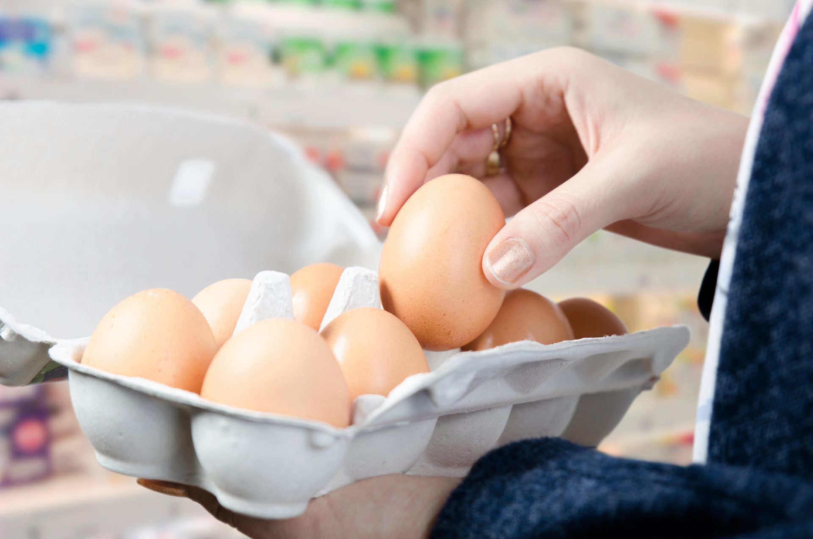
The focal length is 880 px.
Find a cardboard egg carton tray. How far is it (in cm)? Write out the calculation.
Pixel: (377, 429)
Endpoints: (89, 439), (680, 351)
Apparent span = sqrt((680 - 89)^2 + (439 - 351)^2) = 598 px
True span: about 19.5 cm
Depth = focal length * true span / apparent span = 880 * 19.5 / 598 = 28.7 cm
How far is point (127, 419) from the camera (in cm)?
27.8
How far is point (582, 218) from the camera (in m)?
0.34
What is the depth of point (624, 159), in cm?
36.2
